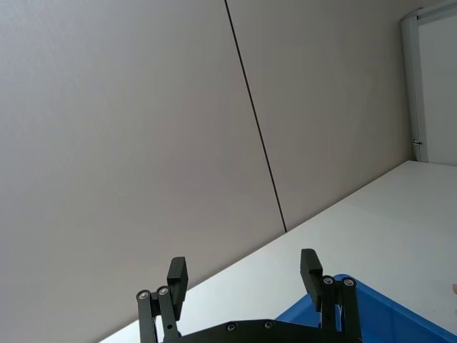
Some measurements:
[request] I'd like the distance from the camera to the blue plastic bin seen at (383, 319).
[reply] roughly 31.5 centimeters
